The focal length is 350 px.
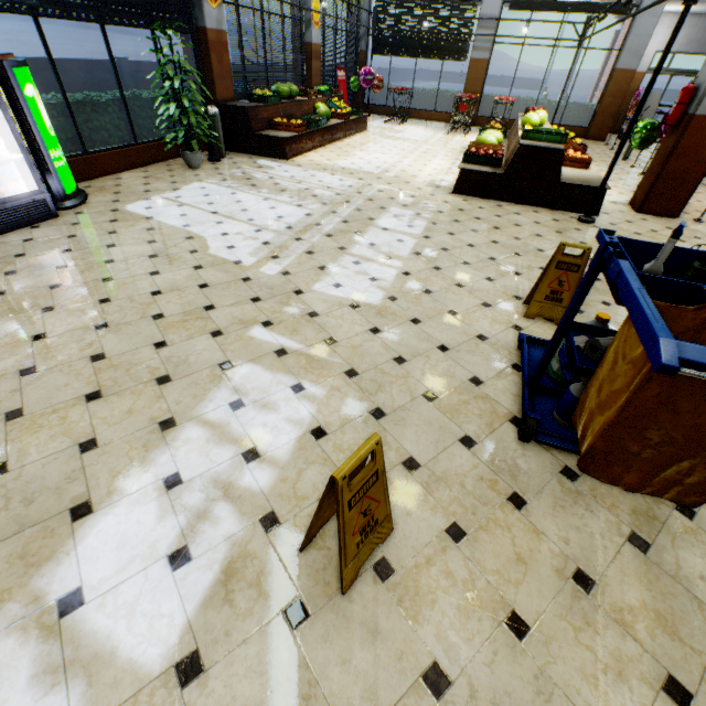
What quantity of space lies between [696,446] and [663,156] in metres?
7.36

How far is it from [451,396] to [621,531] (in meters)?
1.21

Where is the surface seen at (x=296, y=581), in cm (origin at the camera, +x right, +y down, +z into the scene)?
(-27, 108, 166)

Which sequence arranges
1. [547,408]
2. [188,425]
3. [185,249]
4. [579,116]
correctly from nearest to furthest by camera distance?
1. [188,425]
2. [547,408]
3. [185,249]
4. [579,116]

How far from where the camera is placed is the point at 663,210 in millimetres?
6484

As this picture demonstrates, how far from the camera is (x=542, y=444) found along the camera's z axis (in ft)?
7.40

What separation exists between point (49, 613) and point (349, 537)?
1334 mm

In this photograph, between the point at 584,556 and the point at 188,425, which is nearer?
the point at 584,556

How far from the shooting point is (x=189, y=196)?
5.83 meters

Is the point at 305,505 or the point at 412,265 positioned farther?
the point at 412,265

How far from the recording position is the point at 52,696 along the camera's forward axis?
1.32 metres

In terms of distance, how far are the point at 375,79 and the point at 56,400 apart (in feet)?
56.1

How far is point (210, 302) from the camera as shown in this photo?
344cm

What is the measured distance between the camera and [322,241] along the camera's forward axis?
4.76 meters

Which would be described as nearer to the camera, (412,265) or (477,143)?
(412,265)

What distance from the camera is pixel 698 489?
155 centimetres

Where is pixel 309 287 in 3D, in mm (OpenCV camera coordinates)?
(-467, -703, 3783)

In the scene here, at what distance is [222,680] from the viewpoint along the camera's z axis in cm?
139

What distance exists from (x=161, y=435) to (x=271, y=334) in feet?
3.97

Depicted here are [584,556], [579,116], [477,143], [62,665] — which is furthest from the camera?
[579,116]

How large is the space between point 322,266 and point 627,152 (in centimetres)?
1207

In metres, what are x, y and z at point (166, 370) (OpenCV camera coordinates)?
(-1.42, 0.13, 2.69)

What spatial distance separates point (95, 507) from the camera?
6.13 feet
